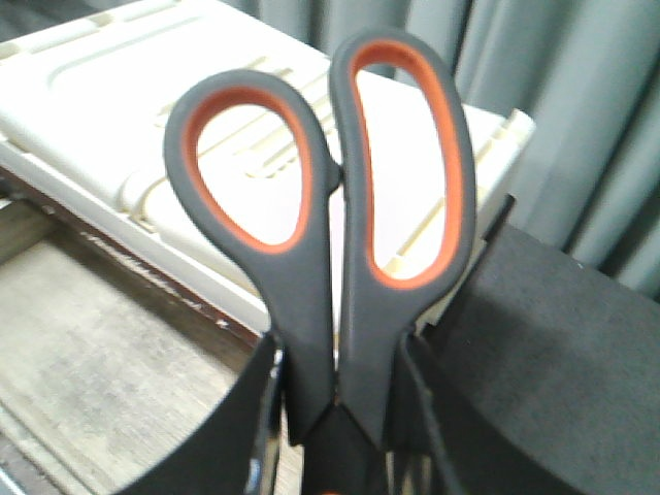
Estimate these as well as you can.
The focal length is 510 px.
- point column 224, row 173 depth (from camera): 31cm
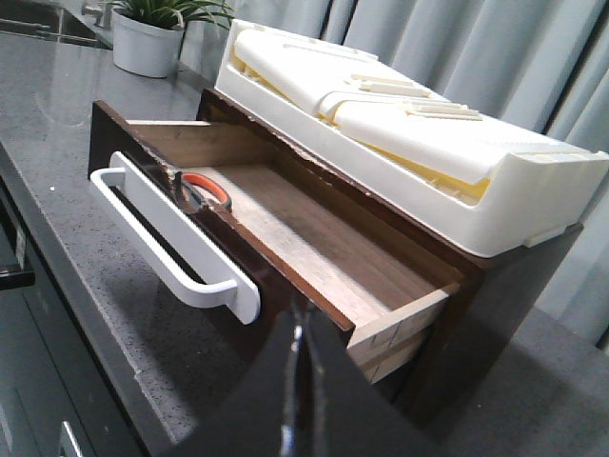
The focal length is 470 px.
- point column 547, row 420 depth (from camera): 52cm
